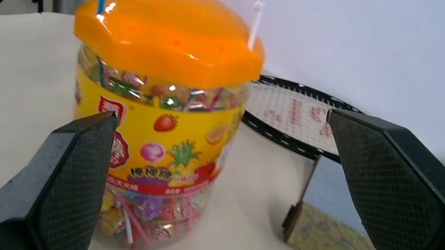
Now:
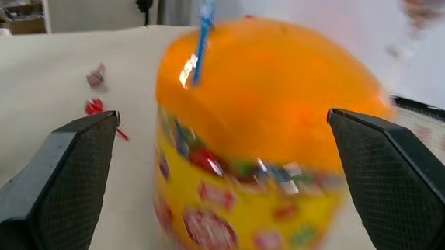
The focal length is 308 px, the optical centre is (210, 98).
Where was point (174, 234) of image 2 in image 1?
hidden
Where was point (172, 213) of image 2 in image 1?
hidden
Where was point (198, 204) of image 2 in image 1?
hidden
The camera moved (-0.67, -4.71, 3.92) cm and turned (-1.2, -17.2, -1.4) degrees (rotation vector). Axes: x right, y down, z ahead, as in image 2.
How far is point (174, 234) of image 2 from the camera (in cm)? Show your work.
Same point in image 1: hidden, so can't triangulate
Depth ≈ 20.1 cm
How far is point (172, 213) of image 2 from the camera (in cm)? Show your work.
Same point in image 1: hidden, so can't triangulate
Depth ≈ 19.4 cm
